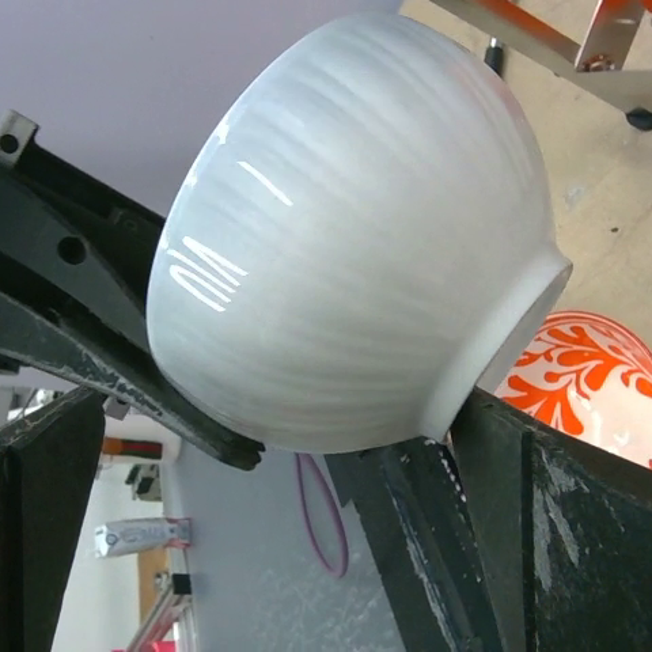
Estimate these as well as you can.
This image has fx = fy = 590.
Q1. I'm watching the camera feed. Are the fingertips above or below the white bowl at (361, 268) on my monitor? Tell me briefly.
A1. In the photo, the fingertips are below the white bowl at (361, 268).

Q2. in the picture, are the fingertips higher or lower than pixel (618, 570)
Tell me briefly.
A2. In the picture, the fingertips appear higher than pixel (618, 570).

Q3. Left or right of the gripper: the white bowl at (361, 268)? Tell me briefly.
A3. Relative to the end effector, the white bowl at (361, 268) falls on the right.

